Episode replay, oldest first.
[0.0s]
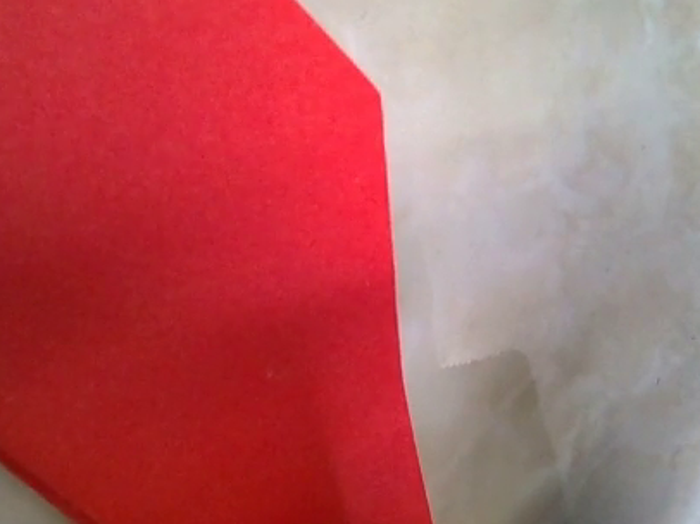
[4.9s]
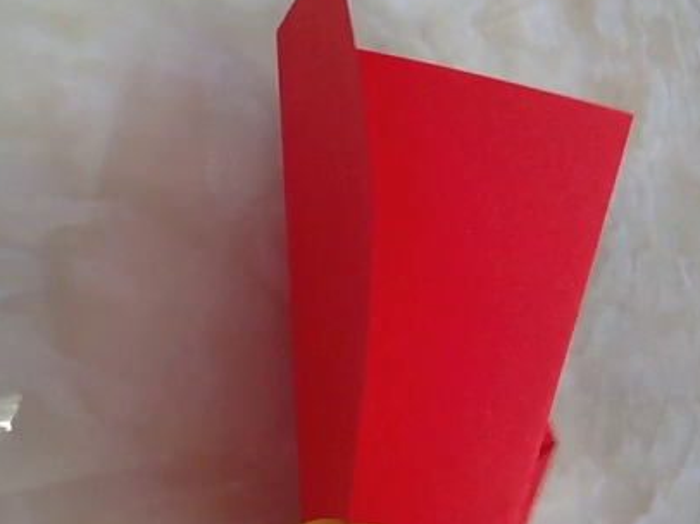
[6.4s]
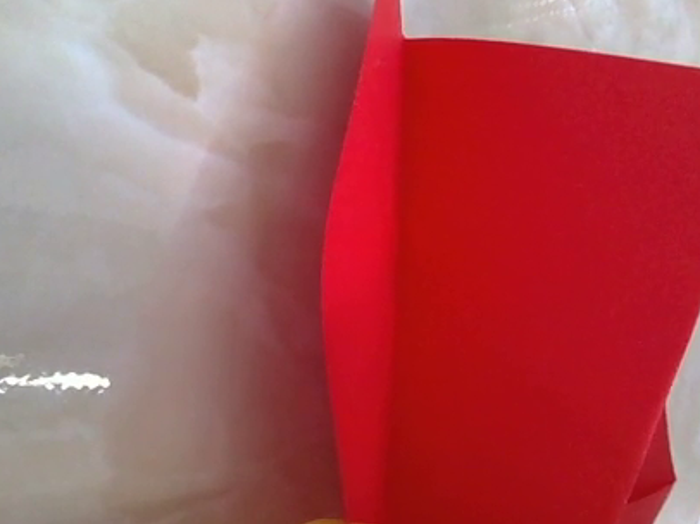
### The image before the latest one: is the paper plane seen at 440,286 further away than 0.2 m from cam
No.

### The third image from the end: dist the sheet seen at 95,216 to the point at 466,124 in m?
Around 0.059 m.

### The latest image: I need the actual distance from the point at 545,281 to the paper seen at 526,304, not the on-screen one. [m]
It's about 0.005 m.

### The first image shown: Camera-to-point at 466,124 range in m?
The depth is 0.106 m.

